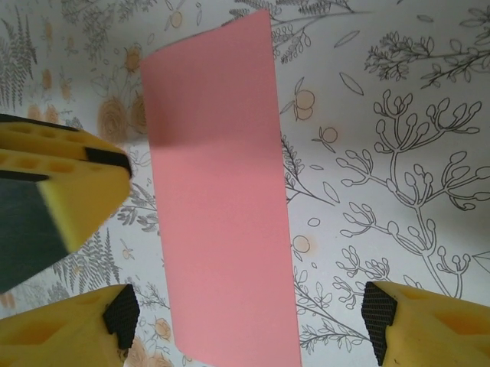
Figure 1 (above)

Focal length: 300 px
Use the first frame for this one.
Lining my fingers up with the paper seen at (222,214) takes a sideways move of 0.015 metres to the left.
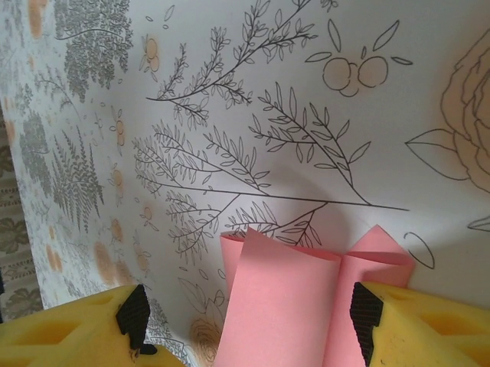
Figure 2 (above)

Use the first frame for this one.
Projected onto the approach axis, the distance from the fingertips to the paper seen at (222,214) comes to 0.083 metres.
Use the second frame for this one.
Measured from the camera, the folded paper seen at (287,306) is 0.098 metres away.
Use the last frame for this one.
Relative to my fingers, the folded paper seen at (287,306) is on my right.
